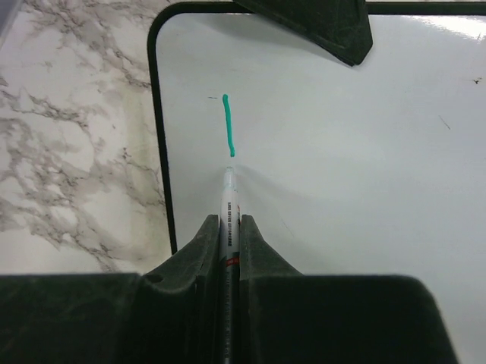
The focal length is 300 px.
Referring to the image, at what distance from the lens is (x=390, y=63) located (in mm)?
158

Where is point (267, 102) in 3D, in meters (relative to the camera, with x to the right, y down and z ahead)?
(0.013, -0.048, 0.177)

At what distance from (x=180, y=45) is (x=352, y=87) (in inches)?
4.00

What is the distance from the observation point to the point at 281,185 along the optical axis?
197 millimetres

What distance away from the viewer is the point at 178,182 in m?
0.209

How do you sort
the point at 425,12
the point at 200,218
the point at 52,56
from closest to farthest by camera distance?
the point at 425,12, the point at 200,218, the point at 52,56

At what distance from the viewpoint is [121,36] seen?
1.255 ft

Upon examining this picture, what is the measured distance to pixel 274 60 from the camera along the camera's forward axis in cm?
16.7

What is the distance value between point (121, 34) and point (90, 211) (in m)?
0.230

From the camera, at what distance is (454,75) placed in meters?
0.155

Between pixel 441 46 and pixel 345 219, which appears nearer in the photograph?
pixel 441 46

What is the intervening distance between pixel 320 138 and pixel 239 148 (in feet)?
0.166

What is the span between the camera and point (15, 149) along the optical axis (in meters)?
0.391

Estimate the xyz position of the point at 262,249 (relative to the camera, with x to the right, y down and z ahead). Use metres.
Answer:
(0.006, 0.023, 0.102)

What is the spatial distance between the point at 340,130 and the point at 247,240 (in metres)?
0.100

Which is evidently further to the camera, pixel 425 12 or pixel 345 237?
pixel 345 237

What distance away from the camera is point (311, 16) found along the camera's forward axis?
14.8cm

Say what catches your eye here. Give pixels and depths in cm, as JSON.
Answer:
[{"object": "board", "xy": [342, 152], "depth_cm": 18.1}, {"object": "white marker", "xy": [229, 220], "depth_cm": 13.1}]
